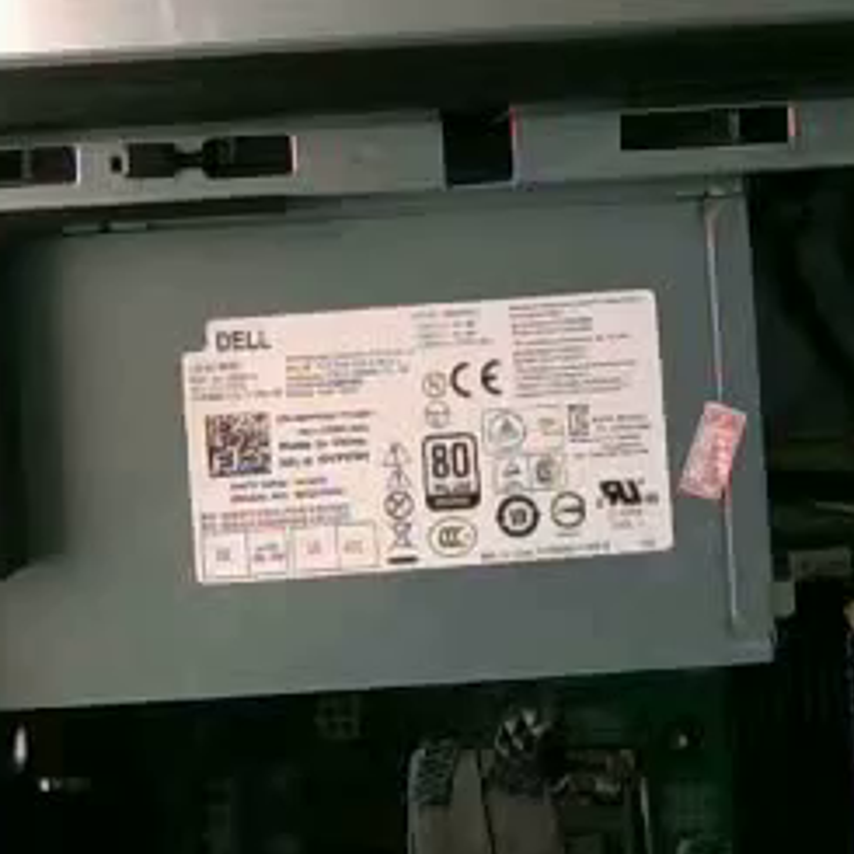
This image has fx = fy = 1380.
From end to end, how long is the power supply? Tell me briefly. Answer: Roughly 10.9 centimeters.
